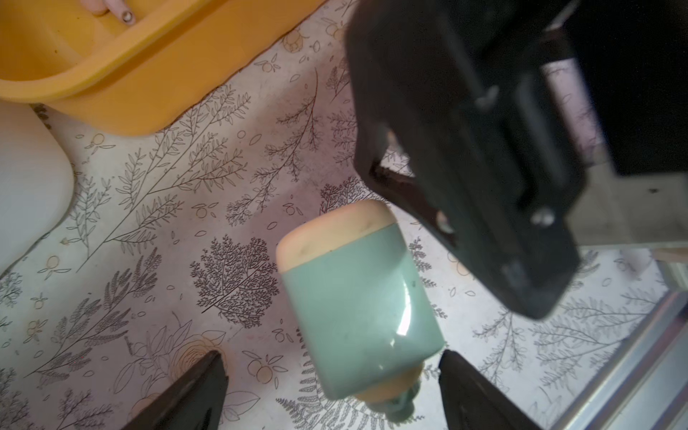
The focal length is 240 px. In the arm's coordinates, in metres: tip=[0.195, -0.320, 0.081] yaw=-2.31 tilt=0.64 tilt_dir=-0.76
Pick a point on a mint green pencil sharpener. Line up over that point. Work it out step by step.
Mint green pencil sharpener: at (361, 306)
Spot straight below the gripper: (335, 358)
Gap right in the picture ≈ 0.009 m
Gap up in the picture ≈ 0.020 m
Picture right, in the arm's axes = (cos(yaw), sin(yaw)) = (cos(-2.31), sin(-2.31)) = (-0.674, -0.739)
Picture up, in the arm's axes = (-sin(yaw), cos(yaw)) = (0.739, -0.674)
Move = gap right × picture right + gap up × picture up = 0.009 × (-0.674, -0.739) + 0.020 × (0.739, -0.674) = (0.009, -0.020) m
Target = tip + move = (0.195, -0.320) + (0.009, -0.020) = (0.204, -0.340) m
Length of the move = √(0.009² + (-0.020)²) = 0.022 m
Lined up before the move (within 0.02 m)? 0.022 ≥ 0.02, so no
